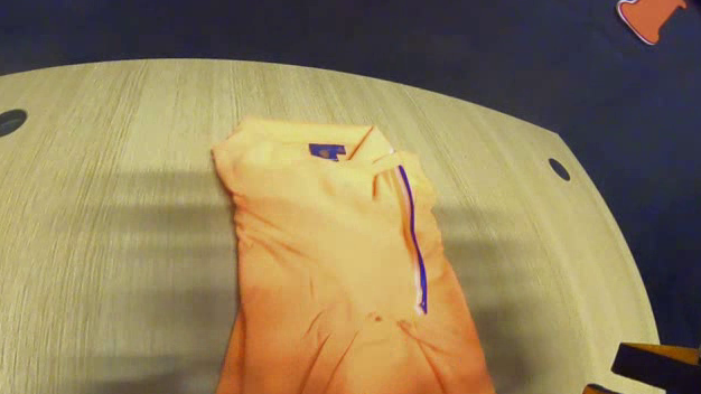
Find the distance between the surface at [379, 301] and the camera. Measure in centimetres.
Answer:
approx. 27.5 cm
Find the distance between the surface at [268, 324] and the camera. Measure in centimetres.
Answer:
approx. 23.0 cm
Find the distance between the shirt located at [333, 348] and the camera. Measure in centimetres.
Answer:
approx. 23.5 cm
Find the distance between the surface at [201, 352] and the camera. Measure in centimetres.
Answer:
approx. 20.4 cm
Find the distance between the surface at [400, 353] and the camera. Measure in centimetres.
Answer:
approx. 24.9 cm
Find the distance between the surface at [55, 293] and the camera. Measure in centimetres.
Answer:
approx. 18.7 cm
